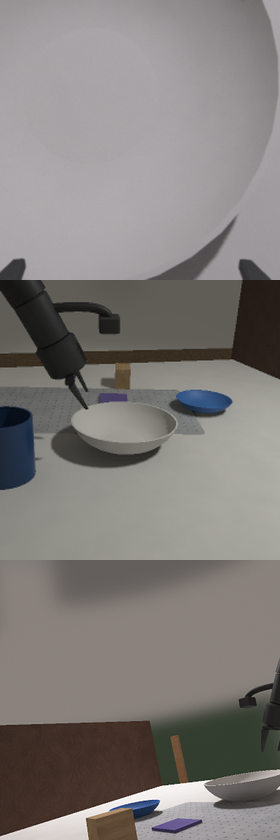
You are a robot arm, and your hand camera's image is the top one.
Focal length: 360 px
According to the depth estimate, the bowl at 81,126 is 21.1 centimeters from the camera.
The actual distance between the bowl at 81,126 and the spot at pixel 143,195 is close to 5.4 centimeters.
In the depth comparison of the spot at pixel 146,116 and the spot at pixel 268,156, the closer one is the spot at pixel 268,156.
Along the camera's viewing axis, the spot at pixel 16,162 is 20.9 centimeters out.
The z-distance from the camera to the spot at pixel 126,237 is 18.4 centimeters.
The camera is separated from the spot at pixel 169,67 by 20.7 centimeters.
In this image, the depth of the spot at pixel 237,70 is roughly 18.3 centimeters.
